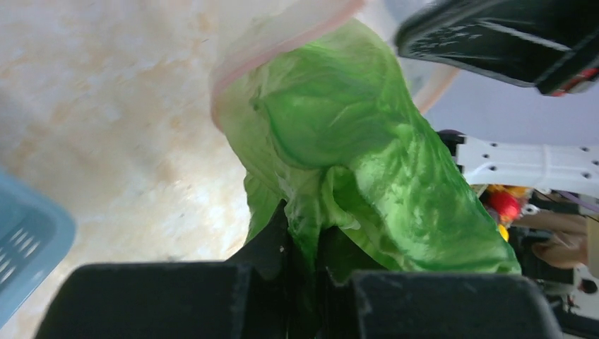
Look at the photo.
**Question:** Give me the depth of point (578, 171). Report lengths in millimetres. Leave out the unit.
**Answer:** 387

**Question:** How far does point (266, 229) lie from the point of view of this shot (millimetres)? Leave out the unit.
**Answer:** 103

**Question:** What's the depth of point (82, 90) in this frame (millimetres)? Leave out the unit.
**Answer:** 239

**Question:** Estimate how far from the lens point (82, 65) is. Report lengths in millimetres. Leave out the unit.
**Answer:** 239

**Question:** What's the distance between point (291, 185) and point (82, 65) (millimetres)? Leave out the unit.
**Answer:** 235

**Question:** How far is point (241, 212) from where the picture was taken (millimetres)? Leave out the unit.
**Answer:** 352

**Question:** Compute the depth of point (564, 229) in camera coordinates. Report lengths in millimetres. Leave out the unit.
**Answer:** 1158

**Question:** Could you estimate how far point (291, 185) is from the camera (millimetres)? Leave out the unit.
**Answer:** 104

